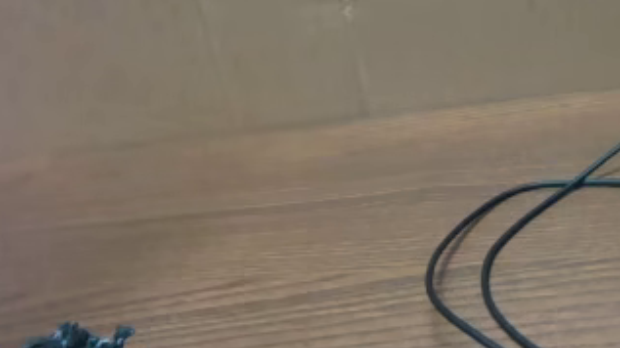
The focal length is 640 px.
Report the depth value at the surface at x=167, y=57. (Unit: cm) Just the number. 67.8
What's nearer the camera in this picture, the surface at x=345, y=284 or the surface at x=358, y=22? surface at x=345, y=284
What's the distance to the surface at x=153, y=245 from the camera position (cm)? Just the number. 53.6
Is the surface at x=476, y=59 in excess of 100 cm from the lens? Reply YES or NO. NO
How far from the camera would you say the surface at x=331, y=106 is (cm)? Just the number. 65.2
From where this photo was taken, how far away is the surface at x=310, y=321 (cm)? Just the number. 40.0
